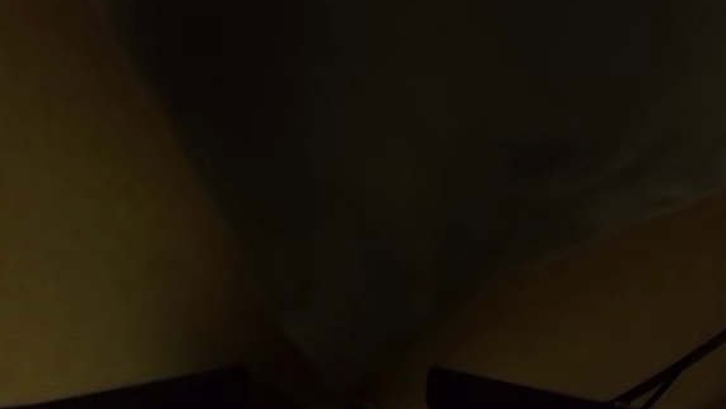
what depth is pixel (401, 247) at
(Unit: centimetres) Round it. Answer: 12
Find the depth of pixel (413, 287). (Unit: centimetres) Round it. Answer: 13
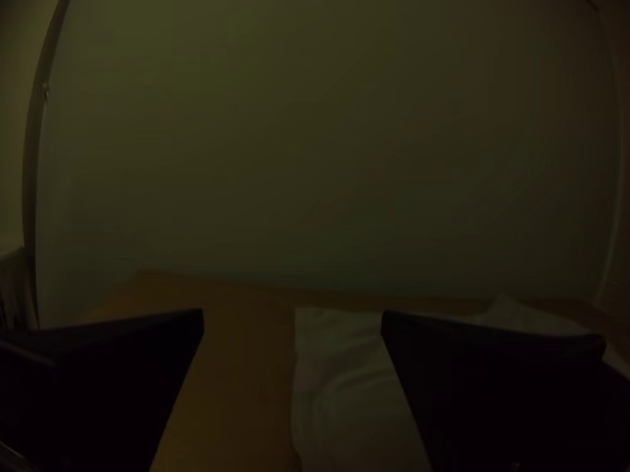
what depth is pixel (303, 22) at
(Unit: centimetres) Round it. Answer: 50
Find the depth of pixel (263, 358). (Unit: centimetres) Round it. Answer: 33
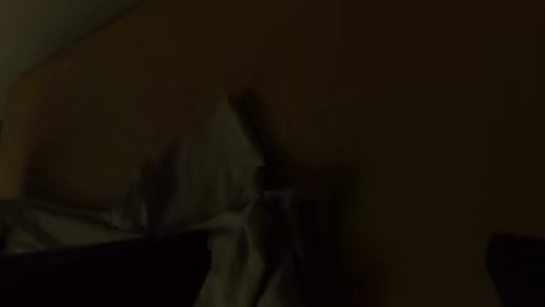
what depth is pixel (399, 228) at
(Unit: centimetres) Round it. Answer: 32
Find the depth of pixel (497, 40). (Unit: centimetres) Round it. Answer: 30
